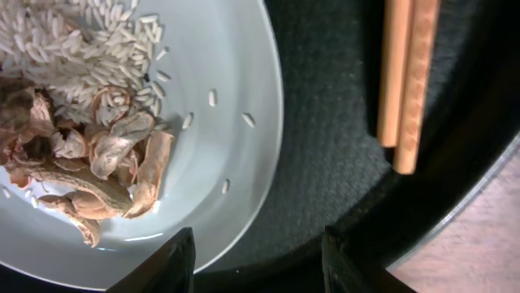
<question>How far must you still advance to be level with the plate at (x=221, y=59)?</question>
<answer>That'd be 3.9 cm.</answer>
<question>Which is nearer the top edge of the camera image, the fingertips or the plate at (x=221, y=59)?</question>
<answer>The plate at (x=221, y=59) is nearer the top of the camera image than the fingertips.</answer>
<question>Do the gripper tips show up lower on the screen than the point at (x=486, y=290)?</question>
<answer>No.</answer>
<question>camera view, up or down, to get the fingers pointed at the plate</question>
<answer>The answer is up.</answer>
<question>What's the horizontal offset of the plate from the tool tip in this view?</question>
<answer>About 1.5 cm to the left, I think.</answer>
